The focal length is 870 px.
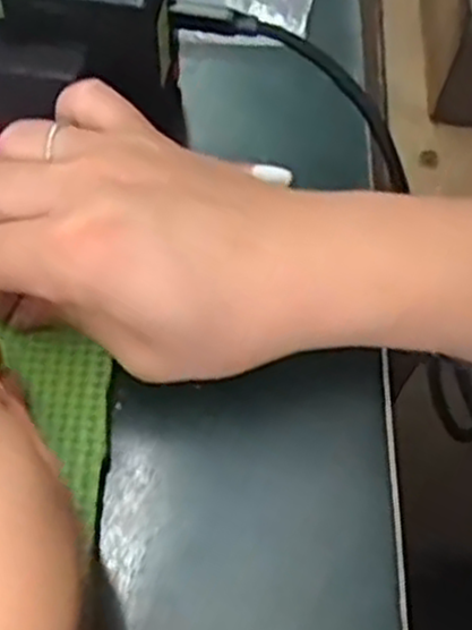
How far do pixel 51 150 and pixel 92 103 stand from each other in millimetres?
24

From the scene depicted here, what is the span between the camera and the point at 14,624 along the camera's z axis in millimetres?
182

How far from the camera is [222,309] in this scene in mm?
246

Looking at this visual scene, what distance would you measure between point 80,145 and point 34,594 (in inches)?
5.40

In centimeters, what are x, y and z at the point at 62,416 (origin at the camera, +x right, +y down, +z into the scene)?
(-5.6, 3.3, 27.8)

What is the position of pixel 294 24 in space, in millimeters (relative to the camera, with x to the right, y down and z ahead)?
(24, -122, 365)

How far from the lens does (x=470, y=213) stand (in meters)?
0.275

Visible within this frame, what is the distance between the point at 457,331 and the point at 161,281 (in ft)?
0.299

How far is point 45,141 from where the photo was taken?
0.269 m

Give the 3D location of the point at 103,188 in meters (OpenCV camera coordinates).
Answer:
(-0.038, -0.036, 0.246)

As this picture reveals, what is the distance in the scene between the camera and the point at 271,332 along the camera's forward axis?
0.254m

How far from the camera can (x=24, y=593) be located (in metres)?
0.186

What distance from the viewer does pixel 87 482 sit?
10.55 inches

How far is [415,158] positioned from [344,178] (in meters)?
0.029

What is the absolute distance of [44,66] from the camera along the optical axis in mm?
310

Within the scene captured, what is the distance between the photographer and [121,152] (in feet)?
0.858
